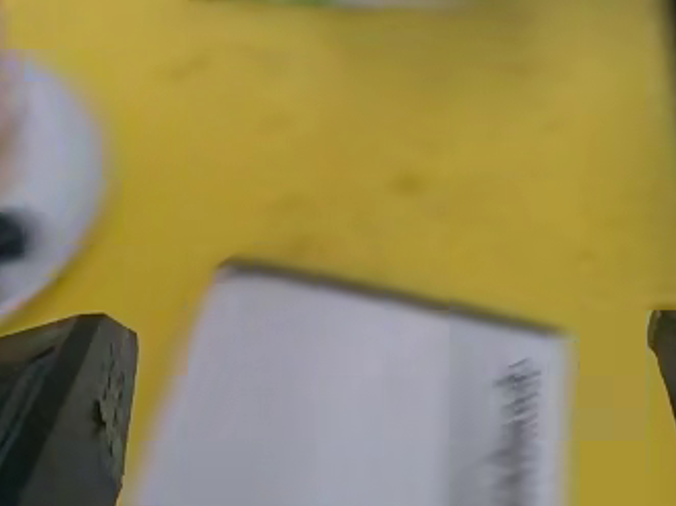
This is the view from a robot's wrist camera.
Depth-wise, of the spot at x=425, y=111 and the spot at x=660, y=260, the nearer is the spot at x=660, y=260.
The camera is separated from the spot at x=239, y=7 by 268 mm.
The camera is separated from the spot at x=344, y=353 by 169 mm.
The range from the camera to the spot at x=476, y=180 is 221 mm.
